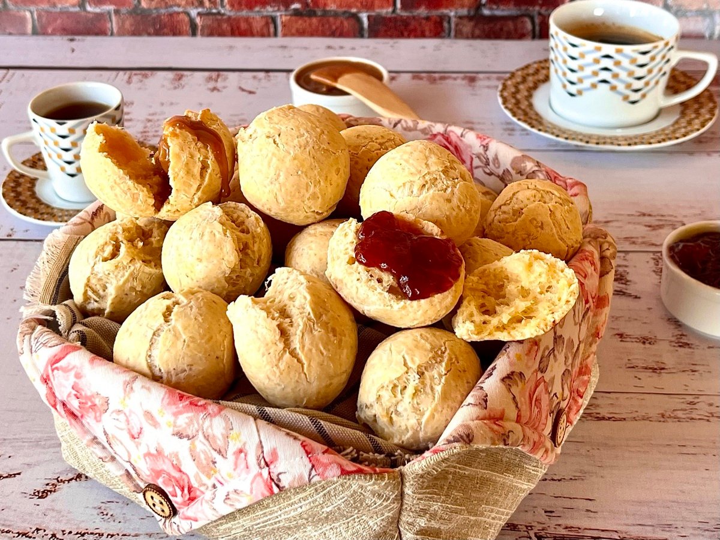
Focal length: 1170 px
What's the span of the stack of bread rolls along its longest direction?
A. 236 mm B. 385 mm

A. 236 mm

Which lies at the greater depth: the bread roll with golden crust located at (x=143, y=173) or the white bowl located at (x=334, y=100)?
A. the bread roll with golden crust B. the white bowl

B. the white bowl

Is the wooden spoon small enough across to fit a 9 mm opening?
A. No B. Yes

A. No

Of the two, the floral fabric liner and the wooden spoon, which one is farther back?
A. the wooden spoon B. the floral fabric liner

A. the wooden spoon

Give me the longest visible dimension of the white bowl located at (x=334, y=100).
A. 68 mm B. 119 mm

A. 68 mm

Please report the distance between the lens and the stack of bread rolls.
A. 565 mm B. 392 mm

A. 565 mm

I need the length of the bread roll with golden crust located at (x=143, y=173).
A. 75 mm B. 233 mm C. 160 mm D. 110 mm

A. 75 mm

